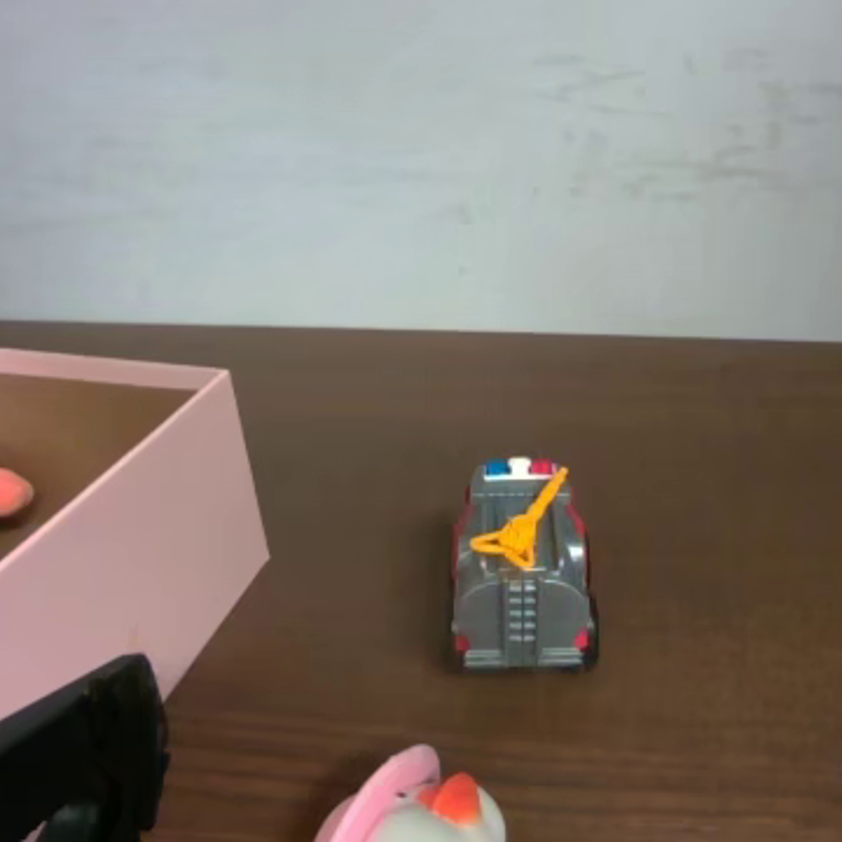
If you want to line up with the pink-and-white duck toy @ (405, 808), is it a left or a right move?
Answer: left
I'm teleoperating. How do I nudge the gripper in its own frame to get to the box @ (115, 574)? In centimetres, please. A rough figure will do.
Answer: 14 centimetres to the left; 9 centimetres down; 14 centimetres forward
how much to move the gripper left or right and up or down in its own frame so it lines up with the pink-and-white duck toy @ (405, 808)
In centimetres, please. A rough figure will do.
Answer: 4 centimetres to the left; 13 centimetres down
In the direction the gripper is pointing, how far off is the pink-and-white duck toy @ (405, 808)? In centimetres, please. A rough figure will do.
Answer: 8 centimetres
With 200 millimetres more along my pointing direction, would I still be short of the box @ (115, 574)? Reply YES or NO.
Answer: NO
